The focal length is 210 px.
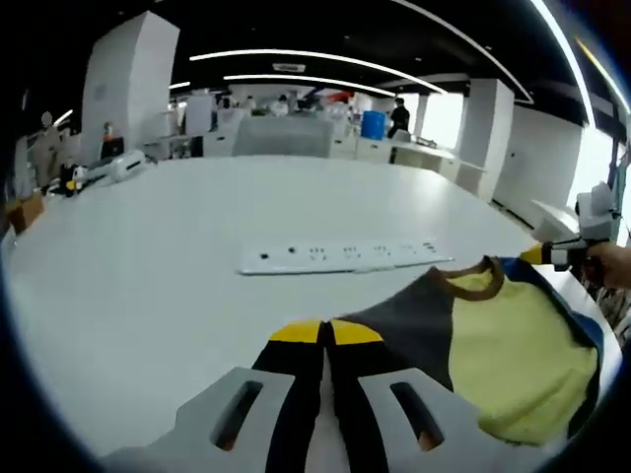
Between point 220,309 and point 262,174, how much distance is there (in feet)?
1.340

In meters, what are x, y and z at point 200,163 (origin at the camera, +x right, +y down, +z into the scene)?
(-0.423, -0.237, 0.601)

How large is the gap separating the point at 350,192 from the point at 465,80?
511.1 centimetres

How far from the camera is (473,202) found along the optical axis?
0.558 metres

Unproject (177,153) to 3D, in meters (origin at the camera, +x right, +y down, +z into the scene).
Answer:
(-2.104, -1.138, 2.323)

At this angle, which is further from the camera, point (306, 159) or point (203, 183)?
point (306, 159)

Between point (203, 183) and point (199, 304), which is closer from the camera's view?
point (199, 304)

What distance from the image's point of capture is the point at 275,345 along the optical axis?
8.1cm

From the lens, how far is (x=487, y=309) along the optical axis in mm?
174

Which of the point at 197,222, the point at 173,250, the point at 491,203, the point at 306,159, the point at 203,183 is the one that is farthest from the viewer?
the point at 491,203

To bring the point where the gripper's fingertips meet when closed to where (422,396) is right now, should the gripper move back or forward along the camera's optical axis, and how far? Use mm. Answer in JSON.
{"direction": "back", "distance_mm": 80}

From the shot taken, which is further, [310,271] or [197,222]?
[197,222]

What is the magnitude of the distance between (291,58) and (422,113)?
3895 mm

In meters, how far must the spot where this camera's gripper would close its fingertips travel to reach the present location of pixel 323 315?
0.054

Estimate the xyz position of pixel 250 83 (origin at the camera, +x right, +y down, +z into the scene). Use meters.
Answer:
(-2.160, -4.411, 4.774)

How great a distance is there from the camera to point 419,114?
4.874 m

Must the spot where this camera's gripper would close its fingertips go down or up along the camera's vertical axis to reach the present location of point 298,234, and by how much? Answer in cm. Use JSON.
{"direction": "up", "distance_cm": 4.8}

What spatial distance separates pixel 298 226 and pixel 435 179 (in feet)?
2.155

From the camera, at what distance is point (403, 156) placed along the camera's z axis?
9.997 feet

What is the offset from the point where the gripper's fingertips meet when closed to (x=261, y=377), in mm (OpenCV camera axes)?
(-19, -1, -68)

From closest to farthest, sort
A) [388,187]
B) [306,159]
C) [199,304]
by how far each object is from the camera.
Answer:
[199,304] < [388,187] < [306,159]

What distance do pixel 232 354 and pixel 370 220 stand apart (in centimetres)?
28.4

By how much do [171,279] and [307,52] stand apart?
207.38 inches

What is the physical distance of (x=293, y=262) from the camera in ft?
0.759

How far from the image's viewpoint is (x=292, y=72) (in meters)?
4.726

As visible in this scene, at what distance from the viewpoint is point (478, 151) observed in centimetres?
290.5

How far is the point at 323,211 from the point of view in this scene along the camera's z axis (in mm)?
354
